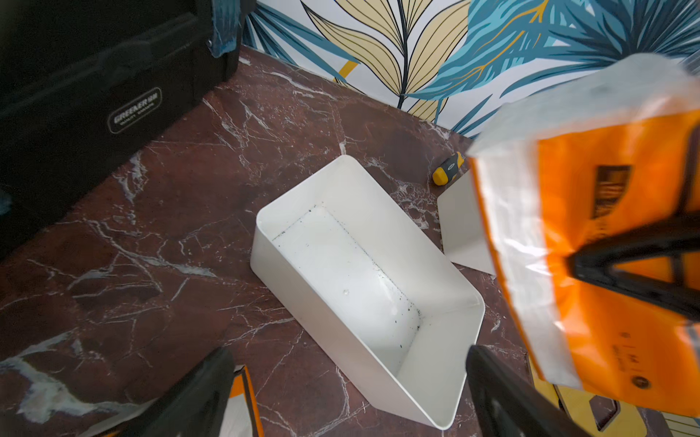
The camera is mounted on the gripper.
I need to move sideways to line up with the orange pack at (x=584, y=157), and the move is 3.8 inches right.
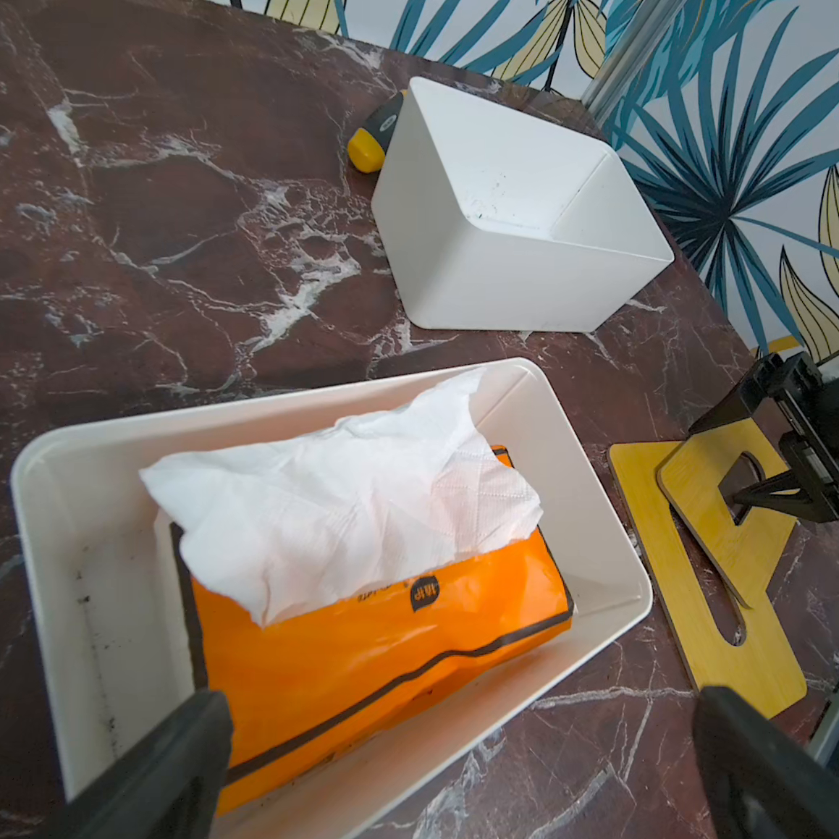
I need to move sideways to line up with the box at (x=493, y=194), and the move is 1.2 inches right.
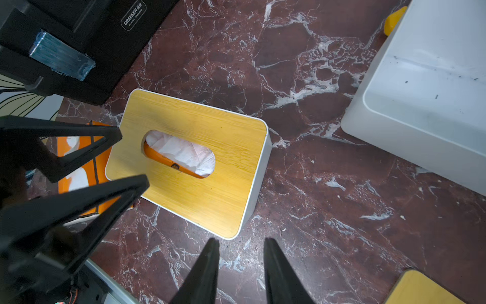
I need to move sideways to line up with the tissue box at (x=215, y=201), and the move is 1.1 inches left.
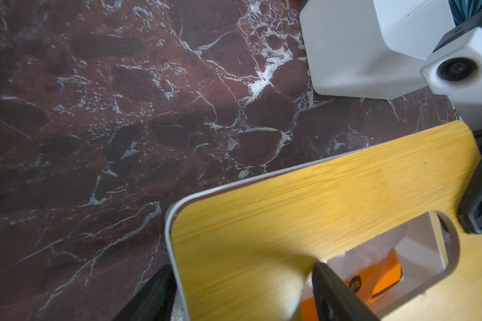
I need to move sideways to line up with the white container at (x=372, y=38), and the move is 5.1 inches right.
